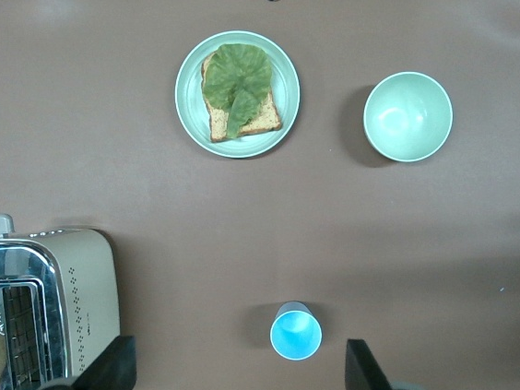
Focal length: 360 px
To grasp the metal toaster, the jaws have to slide left.
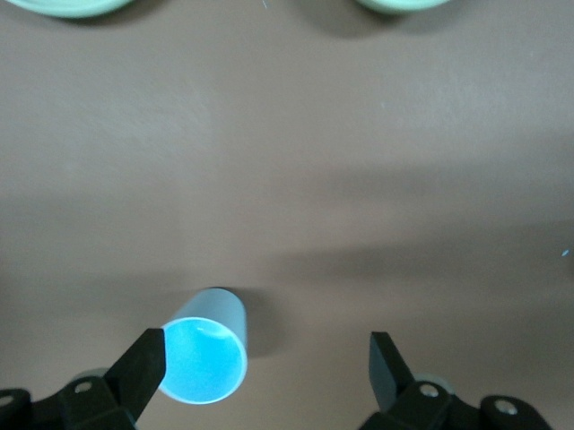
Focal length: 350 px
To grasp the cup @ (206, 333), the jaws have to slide left.
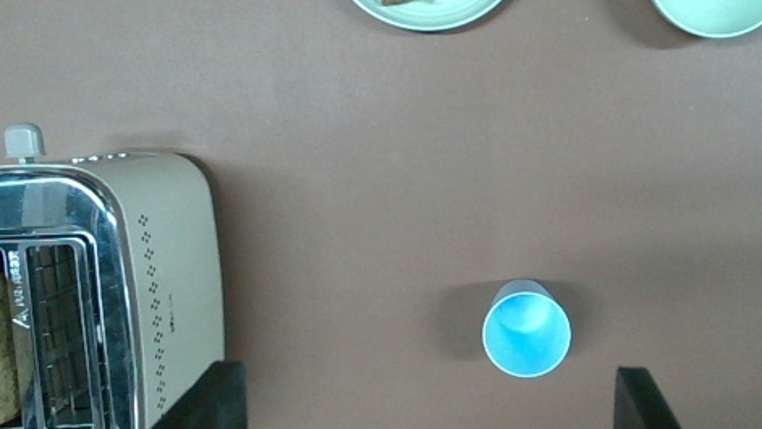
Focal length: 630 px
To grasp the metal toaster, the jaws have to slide left.
